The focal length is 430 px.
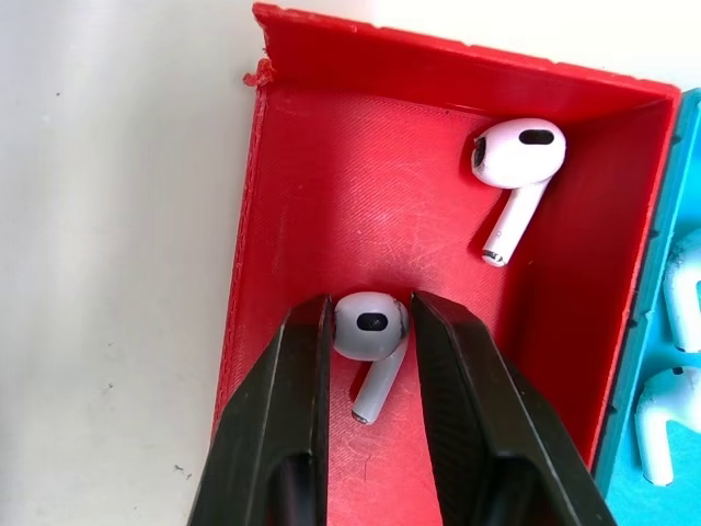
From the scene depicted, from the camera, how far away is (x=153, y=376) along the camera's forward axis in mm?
106

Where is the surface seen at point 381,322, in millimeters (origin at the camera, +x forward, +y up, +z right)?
(96, -13, 8)

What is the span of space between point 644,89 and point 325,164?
0.062 m

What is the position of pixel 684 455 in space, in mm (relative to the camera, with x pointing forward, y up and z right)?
(114, -51, 90)

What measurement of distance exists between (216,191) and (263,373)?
1.97 inches

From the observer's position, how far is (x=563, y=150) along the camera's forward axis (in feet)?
0.305

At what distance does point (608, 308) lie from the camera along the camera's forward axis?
0.274ft

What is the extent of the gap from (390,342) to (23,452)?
0.318 feet

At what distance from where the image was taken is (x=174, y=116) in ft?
0.320

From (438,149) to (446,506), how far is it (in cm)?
7.3

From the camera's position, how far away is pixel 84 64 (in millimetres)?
95

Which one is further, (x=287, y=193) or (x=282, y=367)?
(x=287, y=193)

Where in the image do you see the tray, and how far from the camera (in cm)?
(319,164), 9.9 cm

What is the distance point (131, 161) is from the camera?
9.9cm

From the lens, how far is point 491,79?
78mm

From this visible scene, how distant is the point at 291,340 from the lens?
73 millimetres

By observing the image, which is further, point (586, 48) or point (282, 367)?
point (586, 48)
